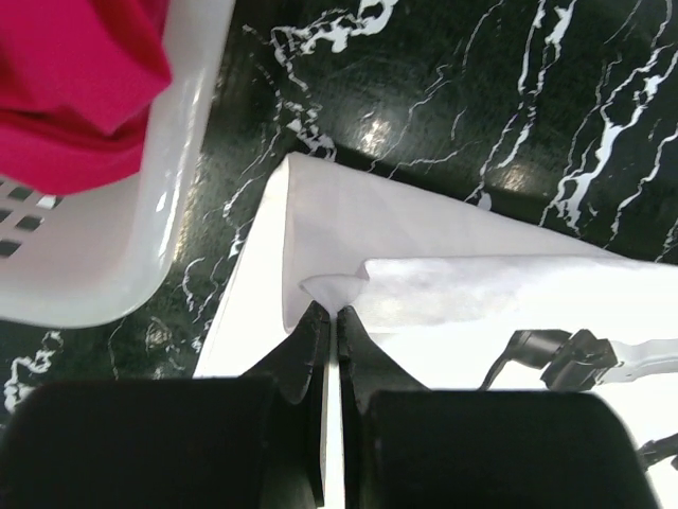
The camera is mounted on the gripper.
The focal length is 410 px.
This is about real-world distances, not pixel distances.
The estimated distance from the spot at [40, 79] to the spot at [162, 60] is 0.050 m.
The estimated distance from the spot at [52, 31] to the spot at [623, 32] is 0.244 m.
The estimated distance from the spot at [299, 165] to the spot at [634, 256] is 0.232 m.
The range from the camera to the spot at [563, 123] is 0.225 m.
